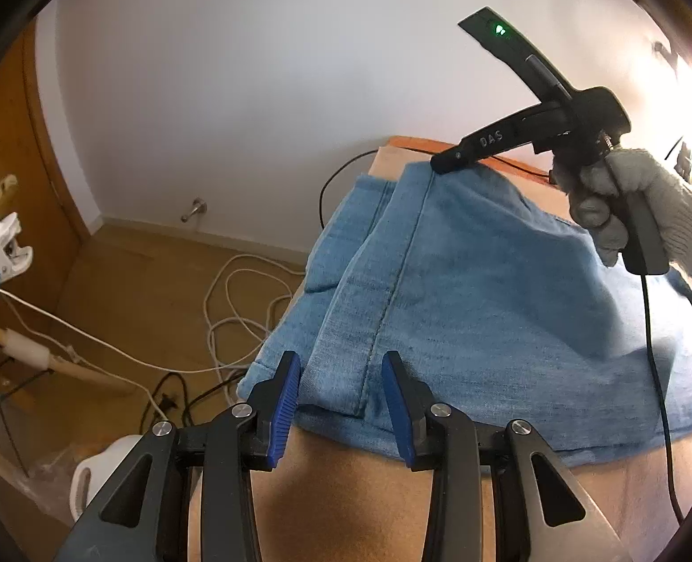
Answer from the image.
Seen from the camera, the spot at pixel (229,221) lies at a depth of 0.619 m.
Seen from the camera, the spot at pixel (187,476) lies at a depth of 0.051 m.
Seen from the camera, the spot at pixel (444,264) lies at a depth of 0.160 m.
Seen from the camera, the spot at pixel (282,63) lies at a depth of 0.327 m.
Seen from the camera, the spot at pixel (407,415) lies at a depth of 0.073 m.
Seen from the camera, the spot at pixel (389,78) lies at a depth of 0.316 m.
